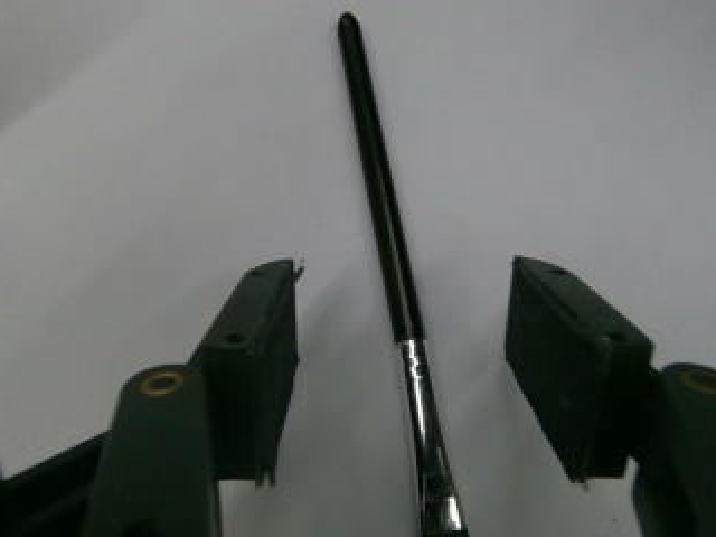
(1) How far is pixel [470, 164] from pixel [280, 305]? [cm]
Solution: Estimated: 7.5 cm.
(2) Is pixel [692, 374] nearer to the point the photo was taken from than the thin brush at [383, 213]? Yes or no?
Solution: yes
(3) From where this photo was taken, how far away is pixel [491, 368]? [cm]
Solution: Close to 11.4 cm.
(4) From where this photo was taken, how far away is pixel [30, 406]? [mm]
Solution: 114 mm.
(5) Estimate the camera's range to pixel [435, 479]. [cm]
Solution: I'd estimate 10.5 cm.
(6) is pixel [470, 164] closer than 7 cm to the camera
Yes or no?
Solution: no
